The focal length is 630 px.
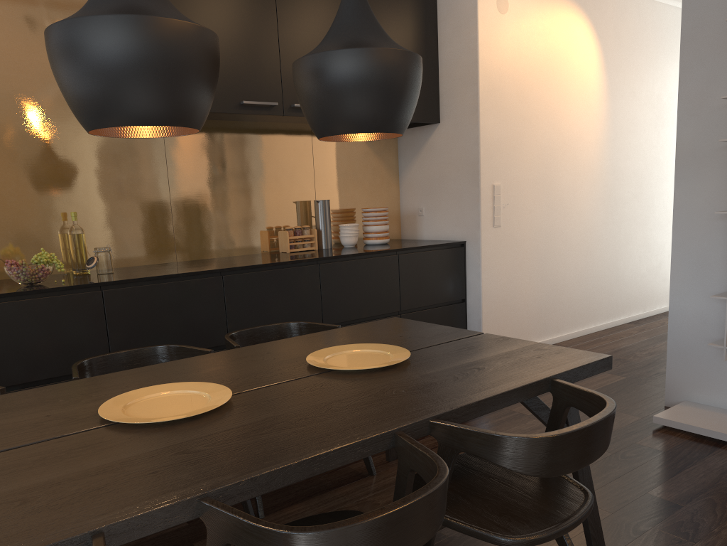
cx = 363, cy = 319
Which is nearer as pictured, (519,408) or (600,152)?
(519,408)

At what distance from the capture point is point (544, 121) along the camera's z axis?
4671 mm

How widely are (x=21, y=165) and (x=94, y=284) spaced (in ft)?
3.07

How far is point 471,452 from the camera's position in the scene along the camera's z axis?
1496mm

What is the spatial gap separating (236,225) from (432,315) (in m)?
1.47

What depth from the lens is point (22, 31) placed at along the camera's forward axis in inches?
130

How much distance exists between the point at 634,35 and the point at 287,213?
334cm

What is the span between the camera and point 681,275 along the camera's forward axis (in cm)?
333

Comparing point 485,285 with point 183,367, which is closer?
point 183,367

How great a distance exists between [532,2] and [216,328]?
3.21m

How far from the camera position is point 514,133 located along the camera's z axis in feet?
14.7

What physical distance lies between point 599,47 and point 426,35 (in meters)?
1.57

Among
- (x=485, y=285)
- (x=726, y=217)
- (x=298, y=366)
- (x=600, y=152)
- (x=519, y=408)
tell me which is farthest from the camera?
(x=600, y=152)

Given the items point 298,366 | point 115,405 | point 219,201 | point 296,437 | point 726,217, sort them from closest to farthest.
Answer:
1. point 296,437
2. point 115,405
3. point 298,366
4. point 726,217
5. point 219,201

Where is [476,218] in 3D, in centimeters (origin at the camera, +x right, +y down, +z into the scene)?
(79, -71, 440)

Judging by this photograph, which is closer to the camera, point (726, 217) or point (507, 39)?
point (726, 217)

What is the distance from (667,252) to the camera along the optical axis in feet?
19.7

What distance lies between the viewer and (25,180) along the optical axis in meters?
3.39

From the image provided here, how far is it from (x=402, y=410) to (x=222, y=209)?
2.85m

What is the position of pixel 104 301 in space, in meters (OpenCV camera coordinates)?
(-1.25, -0.09, 3.04)

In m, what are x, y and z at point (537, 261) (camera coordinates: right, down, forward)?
(1.33, -0.45, 4.81)

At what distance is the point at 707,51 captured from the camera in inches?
121

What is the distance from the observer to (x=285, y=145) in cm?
432
